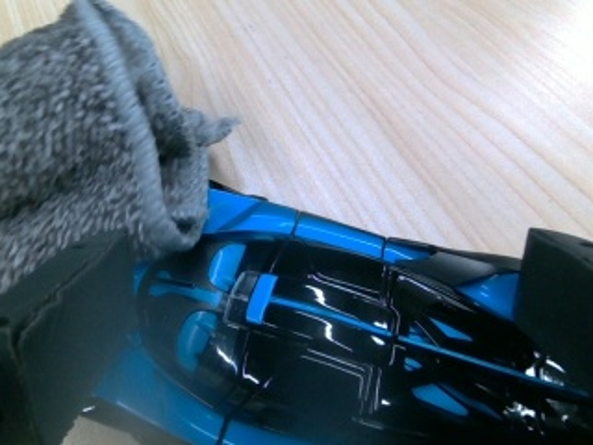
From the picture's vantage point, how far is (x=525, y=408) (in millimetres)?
81

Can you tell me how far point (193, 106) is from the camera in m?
0.166

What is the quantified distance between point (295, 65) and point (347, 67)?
0.076 feet

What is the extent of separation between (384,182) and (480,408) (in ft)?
0.276

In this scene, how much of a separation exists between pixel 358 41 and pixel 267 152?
0.080 m

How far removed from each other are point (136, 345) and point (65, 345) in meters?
0.036

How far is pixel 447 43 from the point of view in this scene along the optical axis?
19.0 cm

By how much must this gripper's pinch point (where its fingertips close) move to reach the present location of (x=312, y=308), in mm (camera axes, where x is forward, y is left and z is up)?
(-28, 3, -12)

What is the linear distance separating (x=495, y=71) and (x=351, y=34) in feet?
0.222

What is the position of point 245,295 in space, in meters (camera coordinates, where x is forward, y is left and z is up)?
(0.089, 0.011, -0.016)

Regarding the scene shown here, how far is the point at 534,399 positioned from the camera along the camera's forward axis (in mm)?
81

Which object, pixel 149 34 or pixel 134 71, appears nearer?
pixel 134 71

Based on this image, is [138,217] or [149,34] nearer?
[138,217]

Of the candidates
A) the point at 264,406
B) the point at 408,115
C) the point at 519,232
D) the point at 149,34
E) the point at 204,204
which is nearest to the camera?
the point at 264,406

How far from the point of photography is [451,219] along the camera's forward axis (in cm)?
14.0

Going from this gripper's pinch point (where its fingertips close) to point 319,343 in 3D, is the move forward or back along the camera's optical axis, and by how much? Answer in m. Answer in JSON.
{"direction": "back", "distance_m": 0.031}

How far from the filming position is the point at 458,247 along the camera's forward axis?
134 millimetres

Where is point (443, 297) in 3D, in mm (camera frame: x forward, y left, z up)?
(93, -34, -17)

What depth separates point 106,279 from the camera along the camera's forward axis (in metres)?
0.070

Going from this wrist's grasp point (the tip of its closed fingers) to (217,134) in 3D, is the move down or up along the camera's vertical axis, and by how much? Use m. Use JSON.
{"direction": "up", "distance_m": 0.039}

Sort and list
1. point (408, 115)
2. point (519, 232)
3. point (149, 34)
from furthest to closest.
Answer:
1. point (149, 34)
2. point (408, 115)
3. point (519, 232)

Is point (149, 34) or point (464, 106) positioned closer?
point (464, 106)

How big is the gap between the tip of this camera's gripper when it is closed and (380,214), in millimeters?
37

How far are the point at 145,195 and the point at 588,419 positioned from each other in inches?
3.91

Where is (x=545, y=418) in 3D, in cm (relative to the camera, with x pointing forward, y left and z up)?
(8.1, -5.0, -3.9)

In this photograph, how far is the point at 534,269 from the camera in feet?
0.265

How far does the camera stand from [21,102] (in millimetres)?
95
